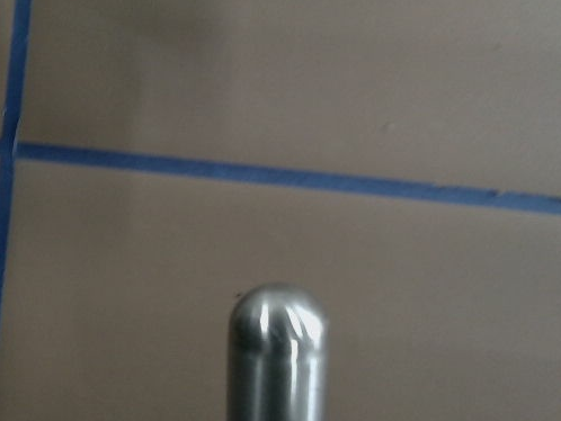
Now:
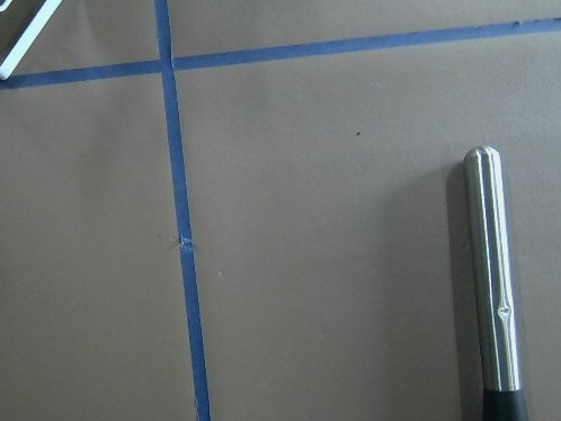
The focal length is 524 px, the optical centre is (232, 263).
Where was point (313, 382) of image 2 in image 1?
out of view
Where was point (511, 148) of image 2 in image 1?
[442, 363]
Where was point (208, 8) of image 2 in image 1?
[77, 83]
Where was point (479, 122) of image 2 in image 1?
[406, 318]
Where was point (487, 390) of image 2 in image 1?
out of view
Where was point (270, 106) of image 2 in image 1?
[130, 233]
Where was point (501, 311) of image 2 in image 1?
out of view
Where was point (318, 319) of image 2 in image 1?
out of view
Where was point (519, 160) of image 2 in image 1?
[449, 382]
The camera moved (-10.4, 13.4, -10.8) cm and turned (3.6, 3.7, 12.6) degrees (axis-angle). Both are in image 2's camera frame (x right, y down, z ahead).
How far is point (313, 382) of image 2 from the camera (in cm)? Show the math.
Match in image 1: out of view, so can't triangulate
Depth: about 38.5 cm
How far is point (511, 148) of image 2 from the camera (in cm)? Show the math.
Match in image 1: (442, 363)
Lens distortion: small
With the camera's turn undone = (442, 363) rotated by (-3.6, -3.7, -12.6) degrees = (426, 350)
Shift in y = 350 - 148 = 202 px
Pixels from centre = 350 - 263 = 87 px
Depth = (focal length * move down - pixels from centre * move ahead) / shift = (524 * 13.4 - 87 * (-10.8)) / 202 = (7021.6 - (-939.6)) / 202 = 7961.2 / 202 = 39.4 cm
